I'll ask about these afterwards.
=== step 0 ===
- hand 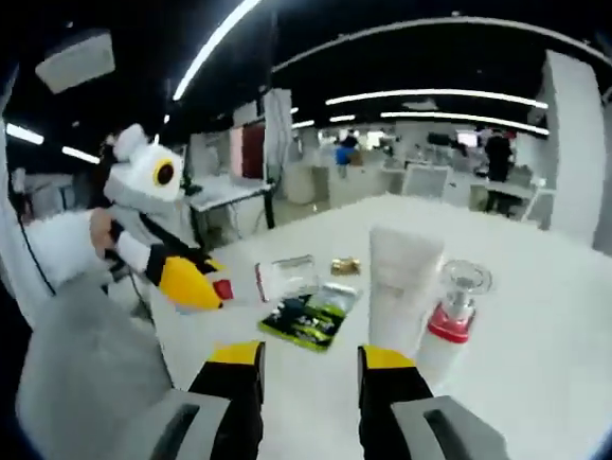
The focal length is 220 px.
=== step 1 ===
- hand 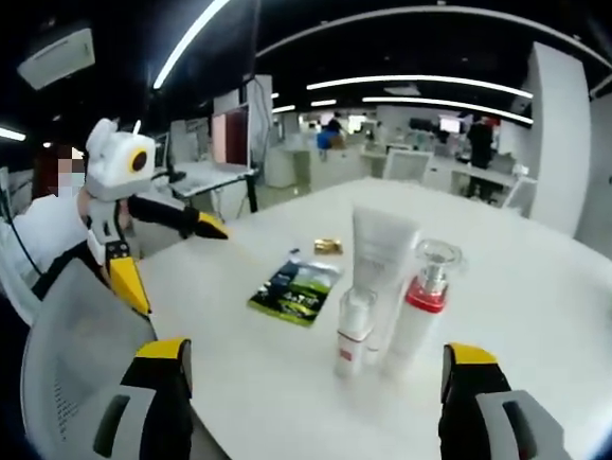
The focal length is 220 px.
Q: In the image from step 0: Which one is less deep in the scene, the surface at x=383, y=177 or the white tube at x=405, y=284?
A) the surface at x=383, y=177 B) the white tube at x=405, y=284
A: B)
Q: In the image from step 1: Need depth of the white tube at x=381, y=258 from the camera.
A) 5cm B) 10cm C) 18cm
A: C)
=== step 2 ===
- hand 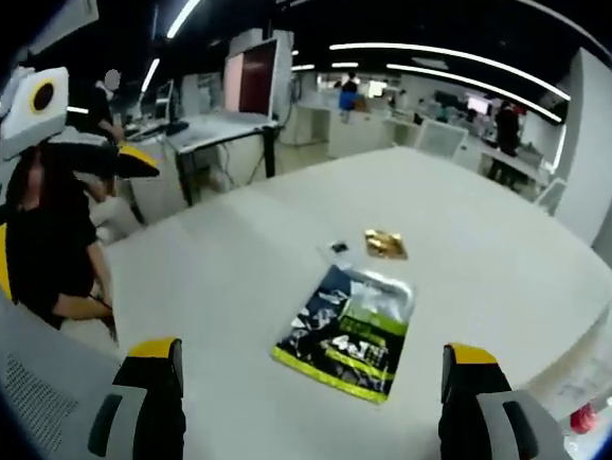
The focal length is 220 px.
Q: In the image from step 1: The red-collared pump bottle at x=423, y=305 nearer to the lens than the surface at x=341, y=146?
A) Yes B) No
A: A)
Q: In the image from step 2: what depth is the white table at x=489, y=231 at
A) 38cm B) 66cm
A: A)
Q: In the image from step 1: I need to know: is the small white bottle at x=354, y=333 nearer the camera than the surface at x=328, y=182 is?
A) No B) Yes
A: B)
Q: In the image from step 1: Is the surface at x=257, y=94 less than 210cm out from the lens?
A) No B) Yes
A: A)
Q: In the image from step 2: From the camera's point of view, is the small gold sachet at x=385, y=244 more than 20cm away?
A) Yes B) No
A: A)
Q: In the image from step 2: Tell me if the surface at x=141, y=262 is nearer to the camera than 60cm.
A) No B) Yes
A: B)
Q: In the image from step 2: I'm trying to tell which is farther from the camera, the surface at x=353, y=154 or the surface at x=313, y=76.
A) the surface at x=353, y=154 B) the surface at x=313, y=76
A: B)
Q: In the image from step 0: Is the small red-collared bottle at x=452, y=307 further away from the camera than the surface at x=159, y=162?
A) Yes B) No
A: B)
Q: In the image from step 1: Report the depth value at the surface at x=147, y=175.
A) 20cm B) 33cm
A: A)
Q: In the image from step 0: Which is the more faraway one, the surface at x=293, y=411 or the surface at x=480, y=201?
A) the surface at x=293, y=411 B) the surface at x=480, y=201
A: B)
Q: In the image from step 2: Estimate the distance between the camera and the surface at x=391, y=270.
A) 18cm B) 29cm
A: B)
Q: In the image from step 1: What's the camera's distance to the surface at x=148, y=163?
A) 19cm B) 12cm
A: A)
